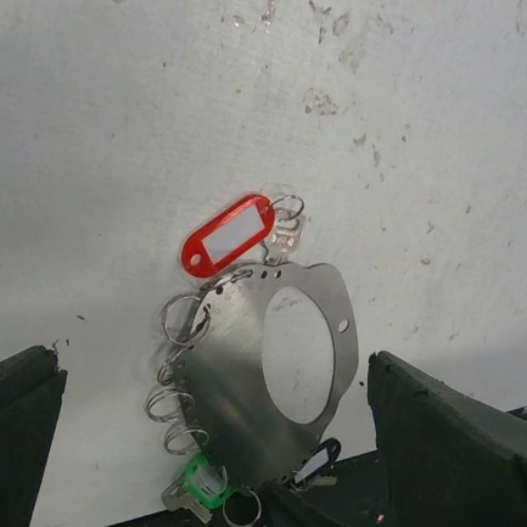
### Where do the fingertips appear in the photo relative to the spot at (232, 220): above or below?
The fingertips appear below the spot at (232, 220) in the photo.

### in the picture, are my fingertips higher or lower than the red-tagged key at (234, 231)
In the picture, the fingertips appear lower than the red-tagged key at (234, 231).

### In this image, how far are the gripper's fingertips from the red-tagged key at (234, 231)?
I'd put it at 3.8 inches.

